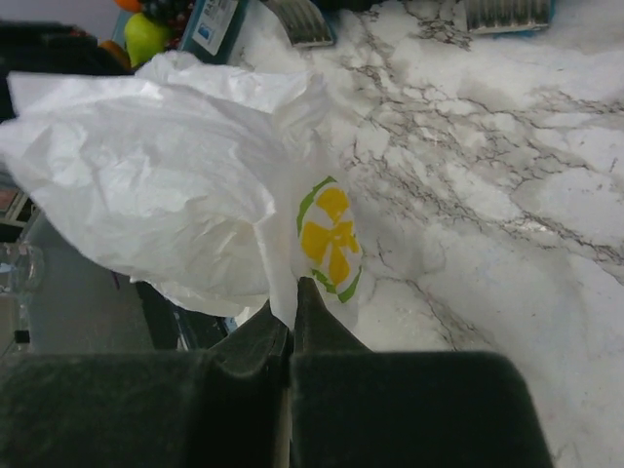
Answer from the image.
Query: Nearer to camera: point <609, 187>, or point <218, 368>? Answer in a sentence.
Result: It looks like point <218, 368> is nearer.
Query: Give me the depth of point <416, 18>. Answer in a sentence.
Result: I'd estimate 38.9 centimeters.
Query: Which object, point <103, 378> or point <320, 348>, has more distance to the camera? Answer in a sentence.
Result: The farther one is point <320, 348>.
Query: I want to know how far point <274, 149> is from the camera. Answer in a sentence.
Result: It's about 13.7 centimeters away.
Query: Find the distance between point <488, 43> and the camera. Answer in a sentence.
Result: It's roughly 33.8 centimeters from the lens.
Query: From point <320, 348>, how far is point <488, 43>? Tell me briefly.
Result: Somewhere around 35.7 centimeters.
